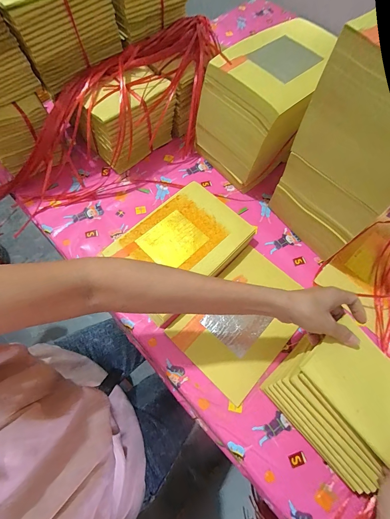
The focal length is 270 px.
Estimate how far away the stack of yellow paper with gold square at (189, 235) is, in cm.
49.8
